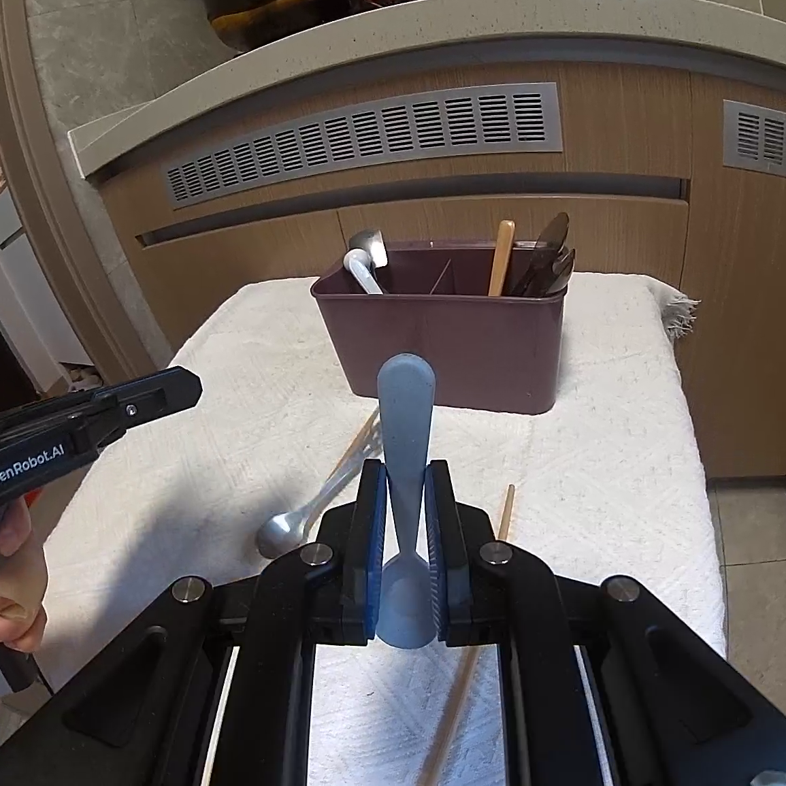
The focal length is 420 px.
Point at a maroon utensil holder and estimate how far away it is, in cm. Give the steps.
Position in the image: (492, 351)
Edge pixels: (320, 311), (560, 333)
Size in the image = √((560 - 320)² + (333 - 311)²) = 241 px
Physical size ≈ 17.6 cm
Depth = focal length · physical size / size in the image = 420 · 17.6 / 241 = 30.7 cm
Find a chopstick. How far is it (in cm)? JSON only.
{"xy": [461, 682], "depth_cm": 17.1}
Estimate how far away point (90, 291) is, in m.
0.614
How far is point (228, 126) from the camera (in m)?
0.471
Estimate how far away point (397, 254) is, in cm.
34.6
